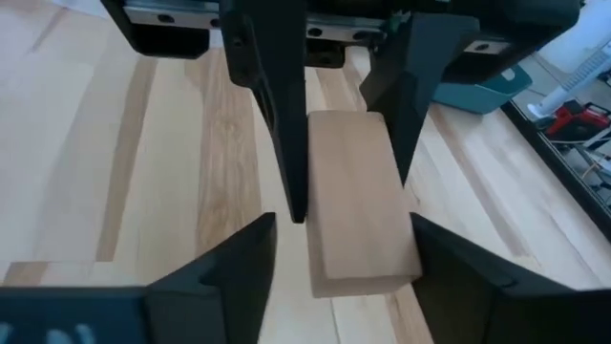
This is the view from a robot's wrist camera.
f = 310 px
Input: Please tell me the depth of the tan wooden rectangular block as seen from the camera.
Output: About 3.4in from the camera.
